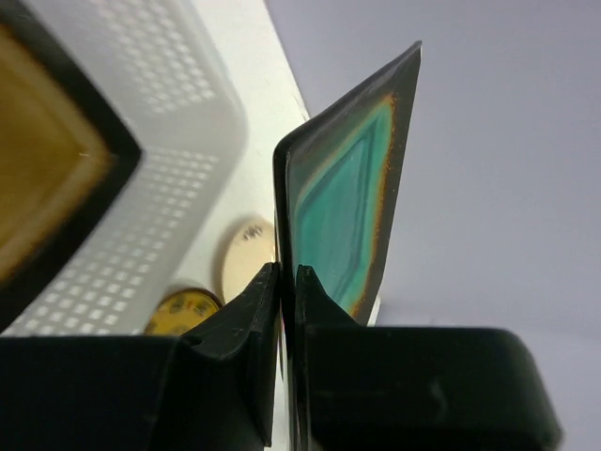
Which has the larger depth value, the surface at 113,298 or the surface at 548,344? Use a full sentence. Comparing the surface at 548,344 and the surface at 113,298, the more distant object is the surface at 548,344.
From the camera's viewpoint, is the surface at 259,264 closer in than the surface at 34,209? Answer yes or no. No.
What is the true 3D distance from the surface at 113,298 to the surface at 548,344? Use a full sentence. The 3D distance between the surface at 113,298 and the surface at 548,344 comes to 100.3 cm.
